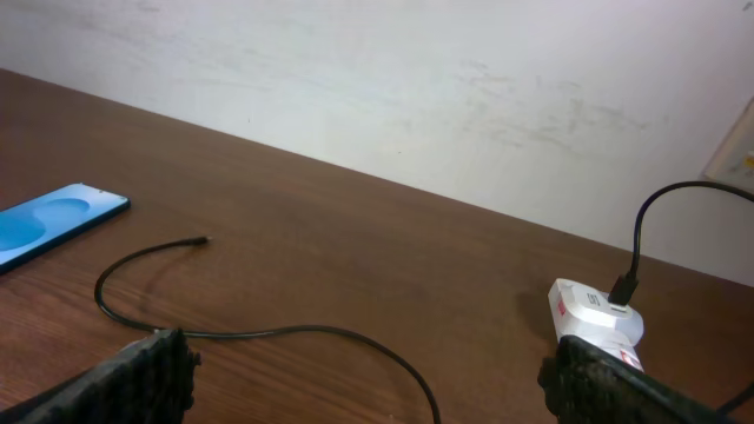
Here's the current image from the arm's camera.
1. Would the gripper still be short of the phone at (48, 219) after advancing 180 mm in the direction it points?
Yes.
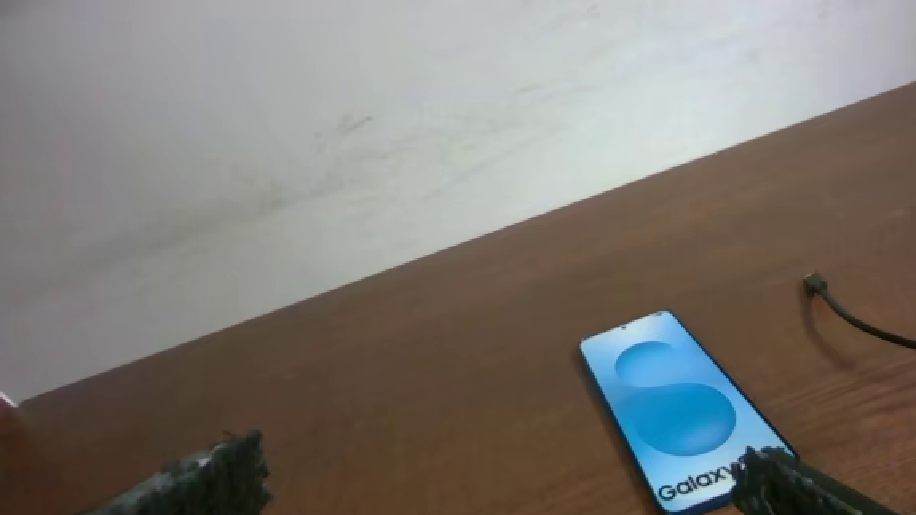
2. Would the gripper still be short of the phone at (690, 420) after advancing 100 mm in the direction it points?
Yes.
